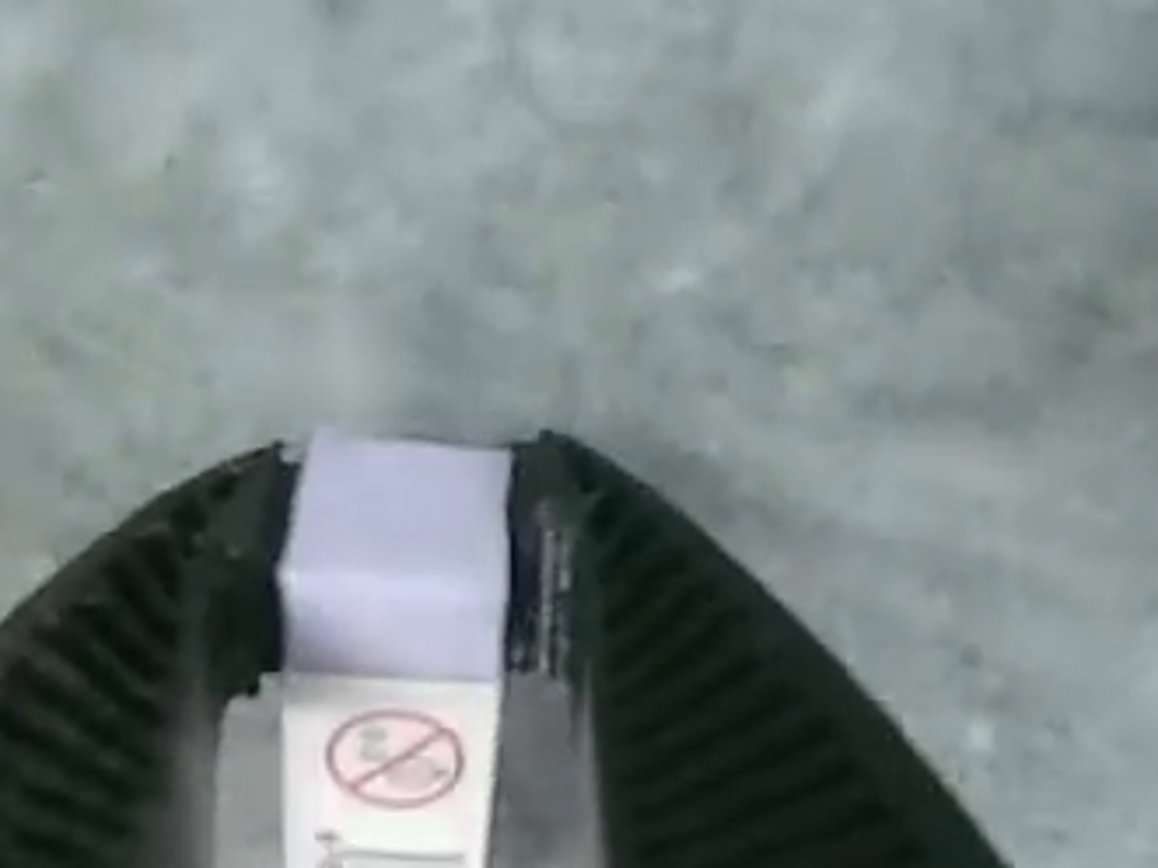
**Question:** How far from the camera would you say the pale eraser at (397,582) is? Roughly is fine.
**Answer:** 5in.

